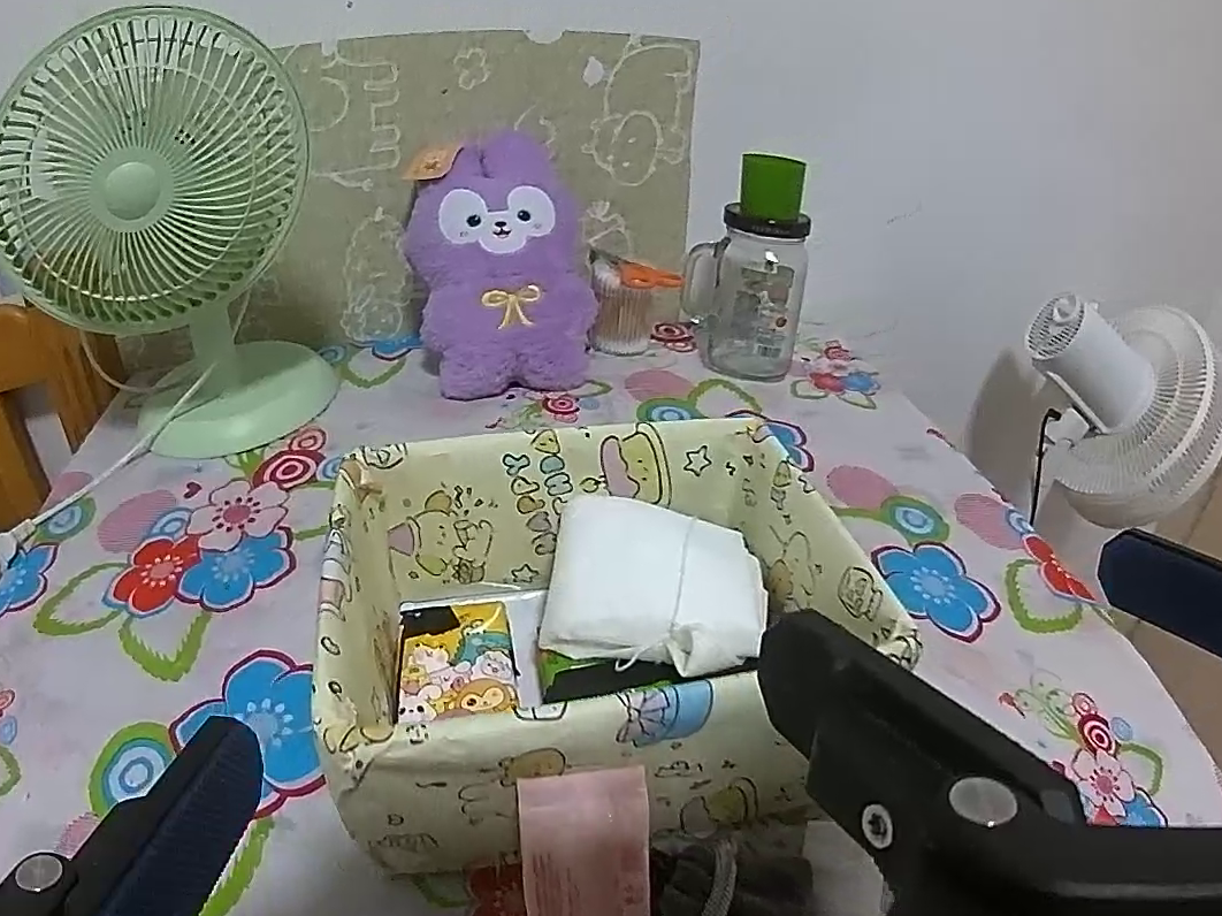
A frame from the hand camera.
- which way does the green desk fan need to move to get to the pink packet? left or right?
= right
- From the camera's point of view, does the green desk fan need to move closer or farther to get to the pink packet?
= closer
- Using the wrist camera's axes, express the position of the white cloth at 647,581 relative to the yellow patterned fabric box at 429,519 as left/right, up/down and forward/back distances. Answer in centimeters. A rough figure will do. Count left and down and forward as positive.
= -9, 2, -4
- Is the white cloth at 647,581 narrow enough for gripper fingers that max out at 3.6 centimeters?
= no
